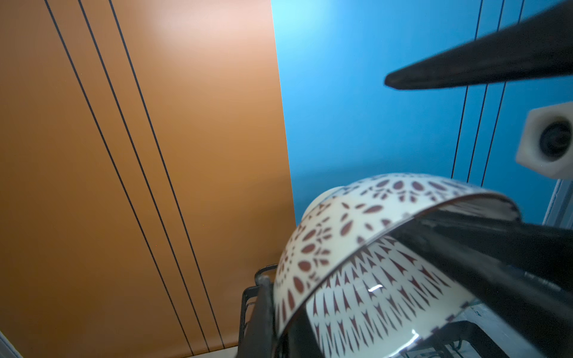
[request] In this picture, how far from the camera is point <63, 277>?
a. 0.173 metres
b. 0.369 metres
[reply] b
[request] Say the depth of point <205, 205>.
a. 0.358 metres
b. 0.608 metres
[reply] a
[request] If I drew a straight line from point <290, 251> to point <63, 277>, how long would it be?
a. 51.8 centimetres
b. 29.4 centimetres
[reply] a
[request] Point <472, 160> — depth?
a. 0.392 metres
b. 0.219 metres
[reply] a
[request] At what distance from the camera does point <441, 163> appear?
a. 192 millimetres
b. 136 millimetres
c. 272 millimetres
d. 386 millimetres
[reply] d
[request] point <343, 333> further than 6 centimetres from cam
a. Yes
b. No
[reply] a
